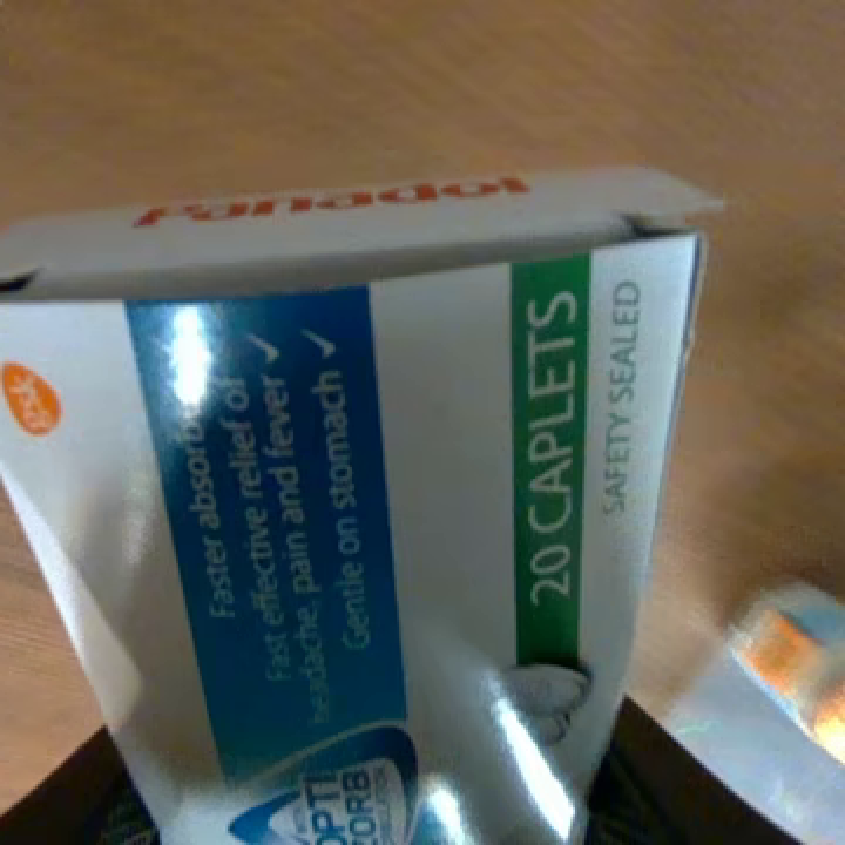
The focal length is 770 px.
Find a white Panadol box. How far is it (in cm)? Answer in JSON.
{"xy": [320, 390], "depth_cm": 5.1}
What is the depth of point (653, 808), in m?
0.060
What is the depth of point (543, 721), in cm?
6.6
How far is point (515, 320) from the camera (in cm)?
5.1
